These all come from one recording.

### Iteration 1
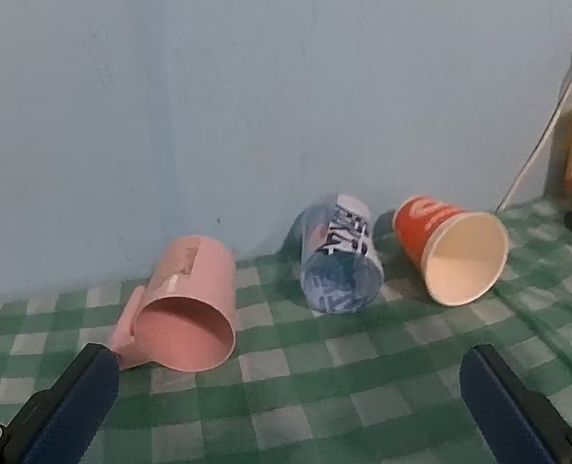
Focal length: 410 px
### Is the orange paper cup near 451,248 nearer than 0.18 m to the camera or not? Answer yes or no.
no


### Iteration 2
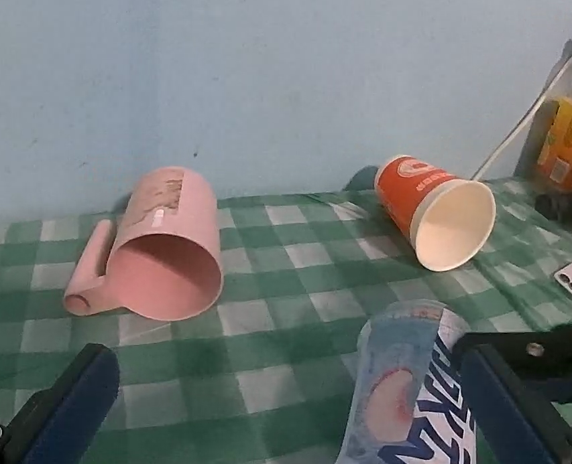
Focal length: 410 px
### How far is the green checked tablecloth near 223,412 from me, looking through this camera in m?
0.218


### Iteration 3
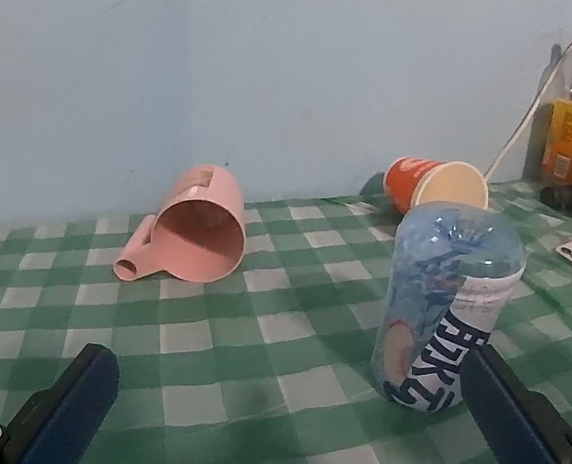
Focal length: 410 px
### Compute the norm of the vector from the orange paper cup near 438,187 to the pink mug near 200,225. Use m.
0.238

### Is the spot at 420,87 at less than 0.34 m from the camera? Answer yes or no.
no

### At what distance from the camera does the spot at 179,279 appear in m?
0.329

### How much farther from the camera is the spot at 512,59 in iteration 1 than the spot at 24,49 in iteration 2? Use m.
0.168

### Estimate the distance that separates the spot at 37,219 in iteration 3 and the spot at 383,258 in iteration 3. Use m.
0.368

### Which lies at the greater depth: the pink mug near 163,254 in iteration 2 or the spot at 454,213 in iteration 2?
spot at 454,213 in iteration 2

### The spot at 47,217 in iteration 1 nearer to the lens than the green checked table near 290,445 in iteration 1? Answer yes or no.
no

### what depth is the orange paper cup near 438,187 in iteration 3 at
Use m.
0.395

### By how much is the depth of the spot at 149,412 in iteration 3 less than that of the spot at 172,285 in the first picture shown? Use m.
0.065

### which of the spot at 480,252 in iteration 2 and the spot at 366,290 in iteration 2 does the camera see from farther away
spot at 480,252 in iteration 2

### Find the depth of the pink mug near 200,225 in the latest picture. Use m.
0.378

